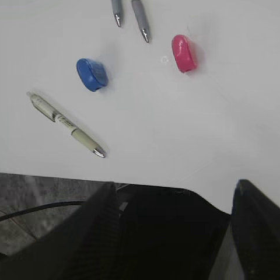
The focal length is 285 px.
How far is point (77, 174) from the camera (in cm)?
38.7
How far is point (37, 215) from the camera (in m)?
1.31
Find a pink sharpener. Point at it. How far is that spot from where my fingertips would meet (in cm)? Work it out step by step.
Where the fingertips would meet: at (173, 189), depth ≈ 12.1 cm
Pink sharpener: at (184, 53), depth ≈ 30.7 cm
Forward = object depth − fingertip depth = 30.7 − 12.1 = 18.6 cm
Right of the fingertips ≈ 1.0 cm
Down from the fingertips ≈ -10.7 cm
Distance = √(forward² + right² + down²) = √(18.6² + 1.0² + (-10.7)²) = 21.5 cm
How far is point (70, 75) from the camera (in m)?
0.39
